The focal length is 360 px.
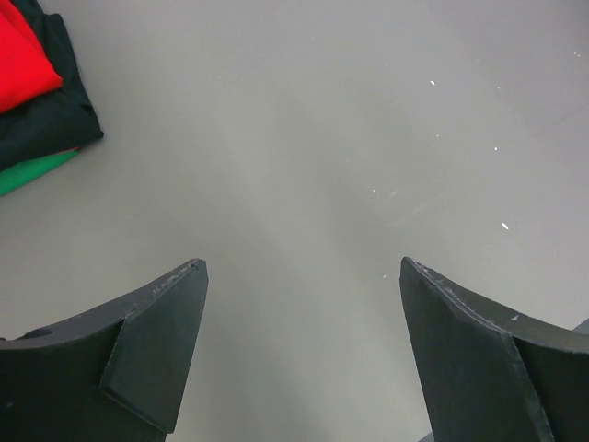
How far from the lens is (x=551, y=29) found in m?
0.442

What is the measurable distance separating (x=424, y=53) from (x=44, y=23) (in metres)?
0.454

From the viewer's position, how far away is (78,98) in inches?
15.11

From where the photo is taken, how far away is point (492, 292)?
1.196 ft

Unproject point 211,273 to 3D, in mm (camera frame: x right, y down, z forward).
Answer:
(-91, 53, 373)

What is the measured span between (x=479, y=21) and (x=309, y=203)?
32.2 cm

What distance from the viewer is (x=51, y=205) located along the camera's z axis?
15.55 inches

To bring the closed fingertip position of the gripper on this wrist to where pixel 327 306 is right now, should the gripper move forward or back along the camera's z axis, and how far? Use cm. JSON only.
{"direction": "forward", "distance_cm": 21.3}

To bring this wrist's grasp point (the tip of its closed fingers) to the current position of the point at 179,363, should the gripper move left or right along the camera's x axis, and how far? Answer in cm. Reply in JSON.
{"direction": "left", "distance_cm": 4.0}

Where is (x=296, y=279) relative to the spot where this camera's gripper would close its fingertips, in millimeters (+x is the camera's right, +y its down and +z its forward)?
(-3, 40, 221)

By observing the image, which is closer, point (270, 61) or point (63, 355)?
point (63, 355)

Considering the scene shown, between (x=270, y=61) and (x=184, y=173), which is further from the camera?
(x=270, y=61)

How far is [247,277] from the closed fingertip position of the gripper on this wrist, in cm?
23.2

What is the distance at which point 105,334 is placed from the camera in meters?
0.075

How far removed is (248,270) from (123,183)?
6.80 inches

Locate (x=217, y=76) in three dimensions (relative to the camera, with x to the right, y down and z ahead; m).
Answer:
(-0.099, -0.175, 0.433)

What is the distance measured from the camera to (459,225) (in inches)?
15.04

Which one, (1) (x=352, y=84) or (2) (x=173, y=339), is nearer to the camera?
(2) (x=173, y=339)

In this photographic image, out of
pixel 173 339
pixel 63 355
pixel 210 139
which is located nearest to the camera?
pixel 63 355

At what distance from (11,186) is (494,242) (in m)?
0.526

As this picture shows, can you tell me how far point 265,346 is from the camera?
1.162 ft

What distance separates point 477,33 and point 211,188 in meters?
0.378

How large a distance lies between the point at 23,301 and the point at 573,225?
1.925 feet

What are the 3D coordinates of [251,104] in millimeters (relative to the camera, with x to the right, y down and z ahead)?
(-56, -138, 423)

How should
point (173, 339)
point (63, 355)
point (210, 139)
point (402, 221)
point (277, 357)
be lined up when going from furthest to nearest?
point (210, 139) → point (402, 221) → point (277, 357) → point (173, 339) → point (63, 355)

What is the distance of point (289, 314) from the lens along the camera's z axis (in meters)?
0.361

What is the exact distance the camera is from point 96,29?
0.455 meters
